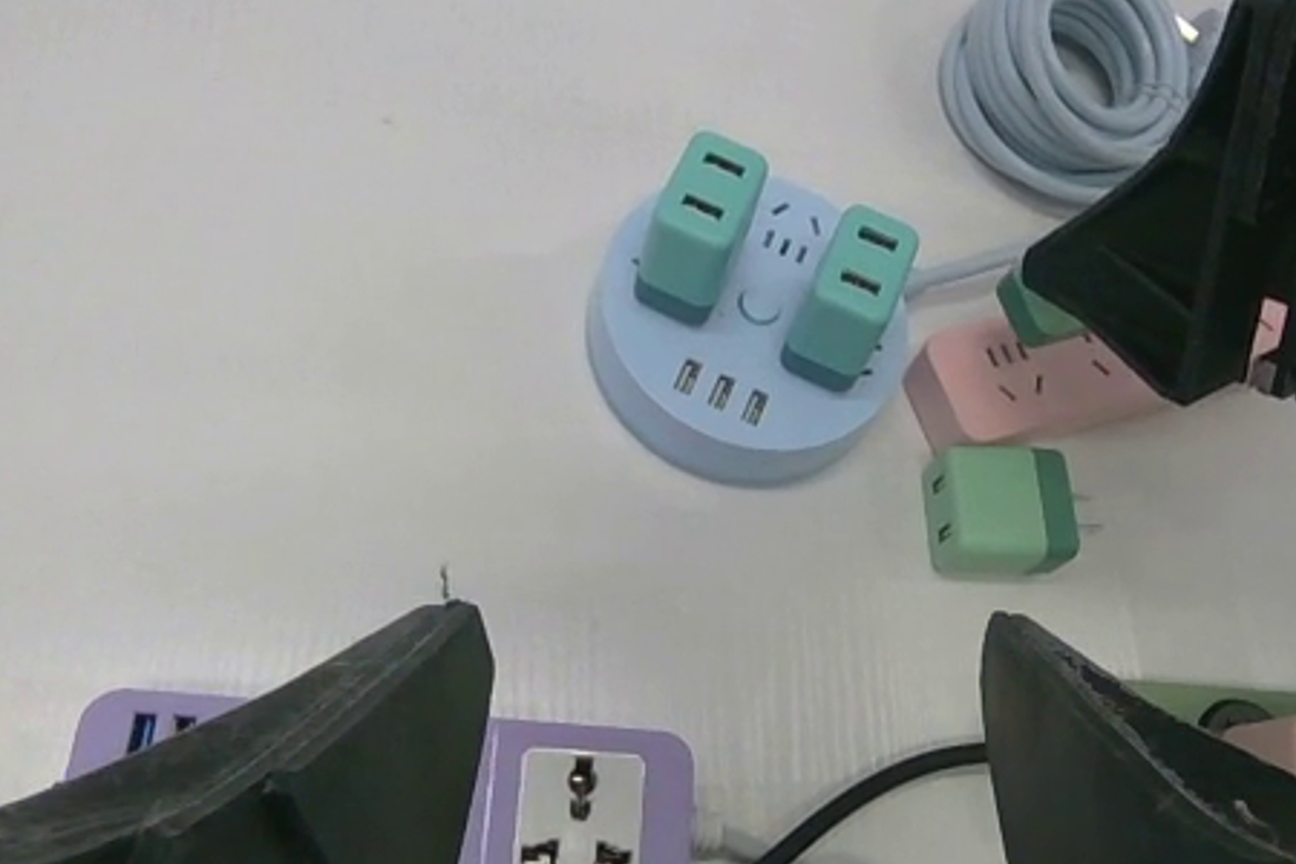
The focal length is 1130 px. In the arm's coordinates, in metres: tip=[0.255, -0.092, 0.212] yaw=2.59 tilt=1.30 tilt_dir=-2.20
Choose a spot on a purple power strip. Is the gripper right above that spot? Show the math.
Purple power strip: at (534, 853)
Going straight down, the gripper lands at: (574, 803)
Offset right in the picture ≈ -0.010 m
Offset up in the picture ≈ -0.013 m
Picture right, in the arm's axes = (cos(yaw), sin(yaw)) = (cos(2.59), sin(2.59)) = (-0.852, 0.524)
Picture up, in the arm's axes = (-sin(yaw), cos(yaw)) = (-0.524, -0.852)
Move = offset right · picture right + offset up · picture up = -0.010 · (-0.852, 0.524) + (-0.013) · (-0.524, -0.852) = (0.015, 0.006) m
Target = tip + move = (0.255, -0.092) + (0.015, 0.006) = (0.270, -0.086) m
Length of the move = √(0.015² + 0.006²) = 0.016 m
Lined up (within 0.02 m)? 0.016 < 0.02, so yes
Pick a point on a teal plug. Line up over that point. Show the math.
Teal plug: at (712, 191)
Going straight down, the gripper lands at: (574, 803)
Offset right in the picture ≈ 0.021 m
Offset up in the picture ≈ 0.172 m
Picture right, in the arm's axes = (cos(yaw), sin(yaw)) = (cos(2.59), sin(2.59)) = (-0.852, 0.524)
Picture up, in the arm's axes = (-sin(yaw), cos(yaw)) = (-0.524, -0.852)
Move = offset right · picture right + offset up · picture up = 0.021 · (-0.852, 0.524) + 0.172 · (-0.524, -0.852) = (-0.108, -0.136) m
Target = tip + move = (0.255, -0.092) + (-0.108, -0.136) = (0.147, -0.228) m
Length of the move = √((-0.108)² + (-0.136)²) = 0.174 m
Already lined up (within 0.02 m)? 0.174 ≥ 0.02, so no
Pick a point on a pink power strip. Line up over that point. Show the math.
Pink power strip: at (980, 390)
Going straight down, the gripper lands at: (574, 803)
Offset right in the picture ≈ 0.130 m
Offset up in the picture ≈ 0.148 m
Picture right, in the arm's axes = (cos(yaw), sin(yaw)) = (cos(2.59), sin(2.59)) = (-0.852, 0.524)
Picture up, in the arm's axes = (-sin(yaw), cos(yaw)) = (-0.524, -0.852)
Move = offset right · picture right + offset up · picture up = 0.130 · (-0.852, 0.524) + 0.148 · (-0.524, -0.852) = (-0.188, -0.058) m
Target = tip + move = (0.255, -0.092) + (-0.188, -0.058) = (0.067, -0.150) m
Length of the move = √((-0.188)² + (-0.058)²) = 0.197 m
Already lined up (within 0.02 m)? 0.197 ≥ 0.02, so no
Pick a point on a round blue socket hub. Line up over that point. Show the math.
Round blue socket hub: at (707, 393)
Going straight down, the gripper lands at: (574, 803)
Offset right in the picture ≈ 0.032 m
Offset up in the picture ≈ 0.130 m
Picture right, in the arm's axes = (cos(yaw), sin(yaw)) = (cos(2.59), sin(2.59)) = (-0.852, 0.524)
Picture up, in the arm's axes = (-sin(yaw), cos(yaw)) = (-0.524, -0.852)
Move = offset right · picture right + offset up · picture up = 0.032 · (-0.852, 0.524) + 0.130 · (-0.524, -0.852) = (-0.095, -0.094) m
Target = tip + move = (0.255, -0.092) + (-0.095, -0.094) = (0.160, -0.186) m
Length of the move = √((-0.095)² + (-0.094)²) = 0.134 m
Already lined up (within 0.02 m)? 0.134 ≥ 0.02, so no
